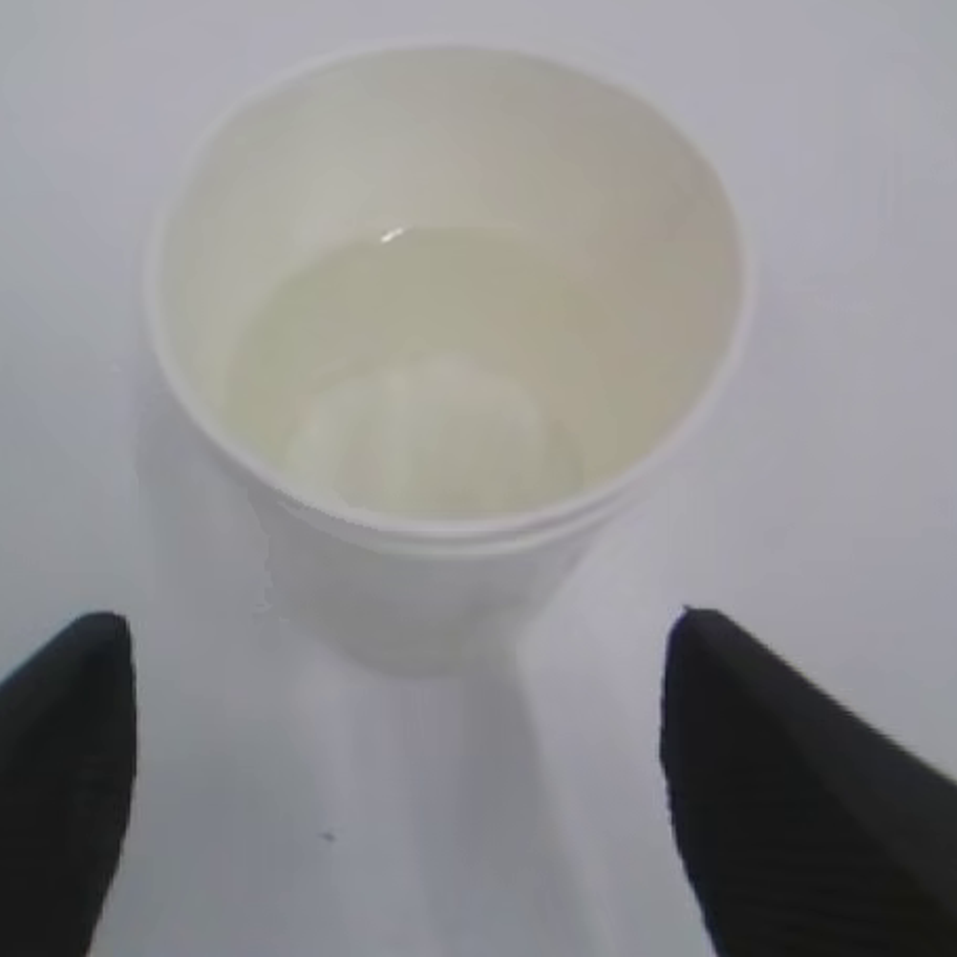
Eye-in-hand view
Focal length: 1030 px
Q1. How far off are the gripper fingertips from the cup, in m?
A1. Around 0.070 m.

